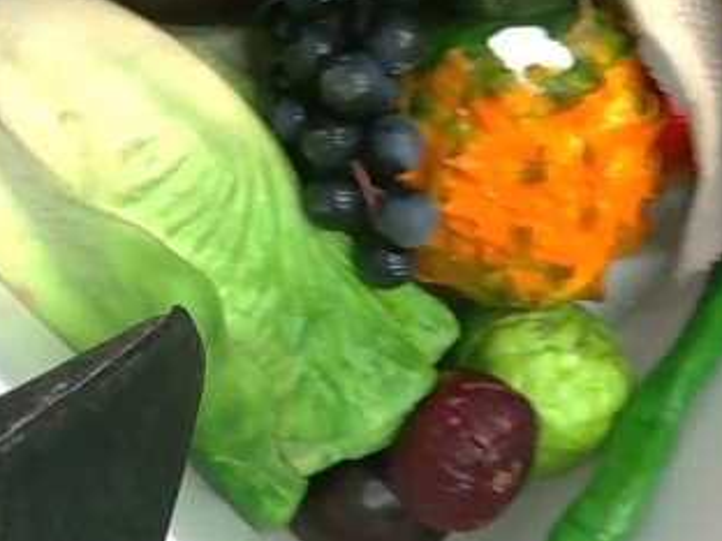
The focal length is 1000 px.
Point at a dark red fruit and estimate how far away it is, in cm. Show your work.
Pixel: (466, 445)
Endpoints: (417, 517), (513, 389)
Size in pixels = sqrt((513 - 417)^2 + (517 - 389)^2) = 160 px
Physical size: about 4.9 cm
Distance = focal length * physical size / size in pixels = 1000 * 4.9 / 160 = 30.6 cm
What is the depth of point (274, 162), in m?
0.290
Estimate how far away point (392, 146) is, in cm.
29.2
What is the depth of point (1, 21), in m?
0.277
